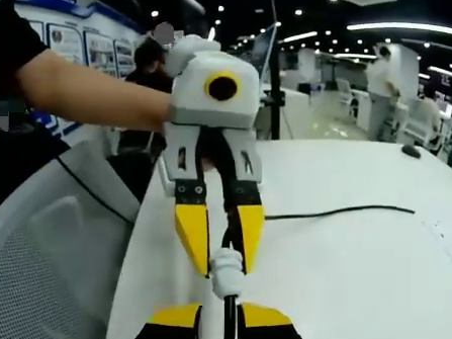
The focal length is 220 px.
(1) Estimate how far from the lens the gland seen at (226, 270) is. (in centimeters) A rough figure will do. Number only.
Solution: 12
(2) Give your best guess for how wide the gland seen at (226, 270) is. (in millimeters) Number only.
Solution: 20
